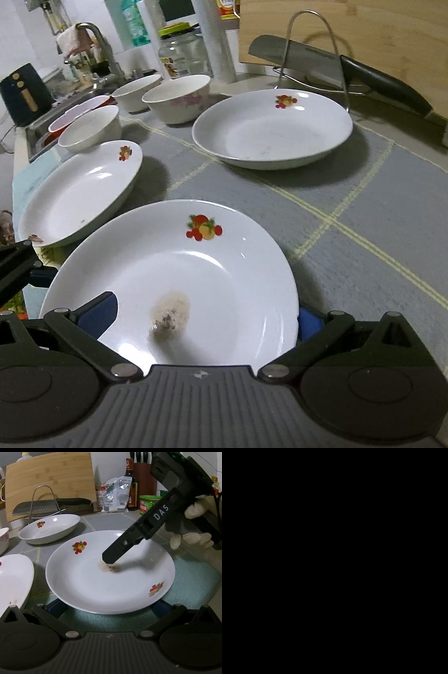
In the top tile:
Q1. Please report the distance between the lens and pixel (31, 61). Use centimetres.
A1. Roughly 119.3 cm.

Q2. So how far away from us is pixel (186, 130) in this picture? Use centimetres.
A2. Roughly 35.0 cm.

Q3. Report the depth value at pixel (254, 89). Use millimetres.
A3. Roughly 424 mm.

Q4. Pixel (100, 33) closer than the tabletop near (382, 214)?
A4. No.

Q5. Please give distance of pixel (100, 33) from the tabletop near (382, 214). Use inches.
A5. Roughly 34.7 in.

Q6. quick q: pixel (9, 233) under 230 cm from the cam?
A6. Yes.

